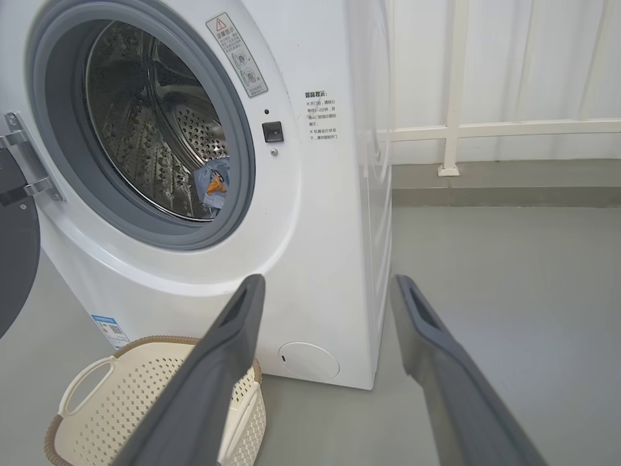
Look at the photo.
The difference in camera distance, the surface at (x=77, y=226) minus the surface at (x=240, y=316), is 43.3 cm.
The distance between the camera and the white railing located at (x=550, y=126) comes out to 97.0 cm.
The surface at (x=152, y=305) has a depth from the camera of 55.3 cm.
The surface at (x=292, y=336) lies at a distance from the white railing located at (x=550, y=126) of about 103.9 cm.
